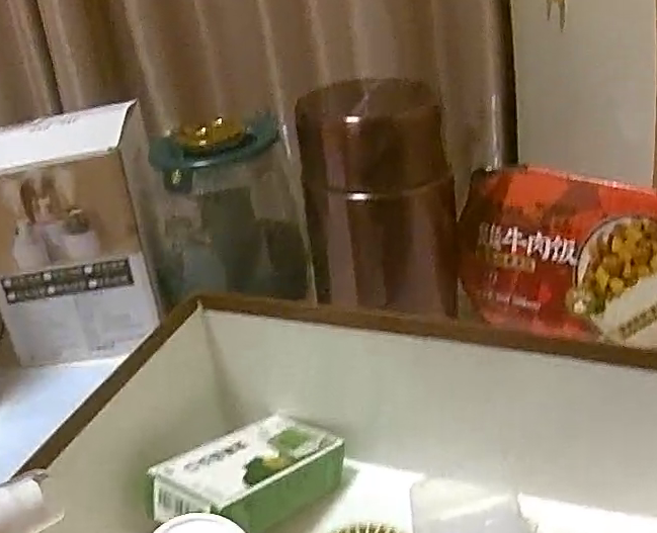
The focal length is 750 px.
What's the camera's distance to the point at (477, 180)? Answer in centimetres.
57.9 centimetres
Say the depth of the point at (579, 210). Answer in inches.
21.0 inches
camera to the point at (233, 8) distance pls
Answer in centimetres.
140.5 centimetres
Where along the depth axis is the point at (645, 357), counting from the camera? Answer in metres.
0.363 metres
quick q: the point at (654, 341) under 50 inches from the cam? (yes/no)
yes
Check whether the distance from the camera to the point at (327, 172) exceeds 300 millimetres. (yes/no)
yes
